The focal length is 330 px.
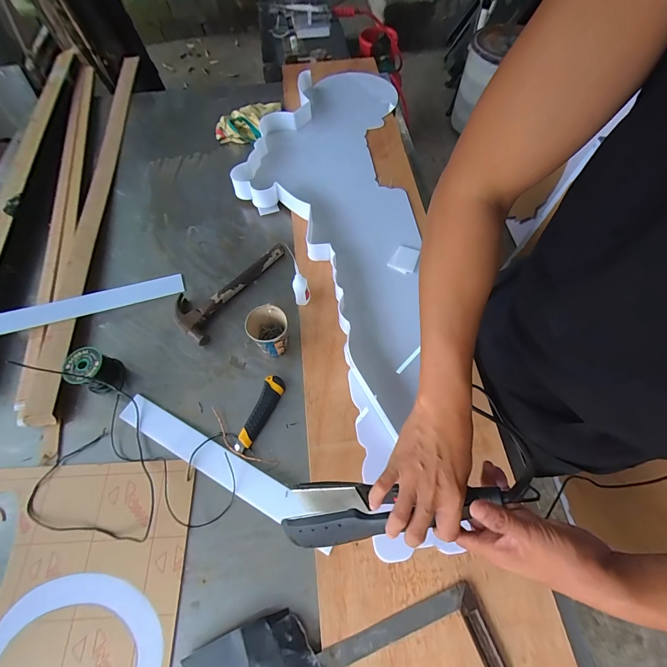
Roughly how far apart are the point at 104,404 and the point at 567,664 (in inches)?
33.09

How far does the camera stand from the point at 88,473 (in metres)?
0.58

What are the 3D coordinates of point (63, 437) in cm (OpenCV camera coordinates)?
(-50.4, 19.5, 61.2)

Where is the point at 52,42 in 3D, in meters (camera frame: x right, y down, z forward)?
(-1.228, -1.271, 1.434)

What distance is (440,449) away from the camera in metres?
0.36

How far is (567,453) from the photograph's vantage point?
0.49 meters

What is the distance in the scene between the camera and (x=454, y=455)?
1.162 ft

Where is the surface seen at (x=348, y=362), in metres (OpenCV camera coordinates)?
(0.029, 0.056, 0.641)

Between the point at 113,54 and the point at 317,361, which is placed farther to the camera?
the point at 113,54

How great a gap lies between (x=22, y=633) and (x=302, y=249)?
0.80 m

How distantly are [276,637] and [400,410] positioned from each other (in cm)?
41.8

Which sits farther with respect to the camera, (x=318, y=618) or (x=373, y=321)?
(x=373, y=321)

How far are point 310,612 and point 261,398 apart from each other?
337 millimetres

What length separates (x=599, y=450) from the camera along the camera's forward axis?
17.24 inches

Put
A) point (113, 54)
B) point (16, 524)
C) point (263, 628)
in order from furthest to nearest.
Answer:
point (113, 54), point (16, 524), point (263, 628)

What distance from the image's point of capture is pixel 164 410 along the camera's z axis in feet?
2.07

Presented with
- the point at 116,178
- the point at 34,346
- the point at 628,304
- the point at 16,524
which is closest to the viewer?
the point at 628,304

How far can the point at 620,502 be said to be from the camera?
0.95 meters

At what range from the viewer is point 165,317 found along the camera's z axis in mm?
724

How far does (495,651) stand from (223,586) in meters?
0.39

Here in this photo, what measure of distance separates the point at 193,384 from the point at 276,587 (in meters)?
0.38

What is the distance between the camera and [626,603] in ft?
0.90

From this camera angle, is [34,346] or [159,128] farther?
[159,128]
